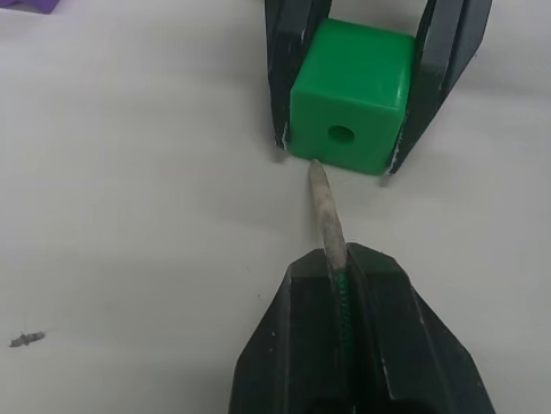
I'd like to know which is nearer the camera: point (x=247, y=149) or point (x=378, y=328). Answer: Point (x=378, y=328), it seems.
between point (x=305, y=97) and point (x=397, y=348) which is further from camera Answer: The farther one is point (x=305, y=97).
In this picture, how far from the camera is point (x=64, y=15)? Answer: It's 179 mm away.
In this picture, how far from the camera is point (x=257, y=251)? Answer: Maybe 120 mm.
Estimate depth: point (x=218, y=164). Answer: Point (x=218, y=164) sits about 136 mm away.
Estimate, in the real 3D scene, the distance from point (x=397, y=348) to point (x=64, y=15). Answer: Around 180 mm, point to point.
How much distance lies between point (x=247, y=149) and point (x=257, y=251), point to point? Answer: Looks like 35 mm.
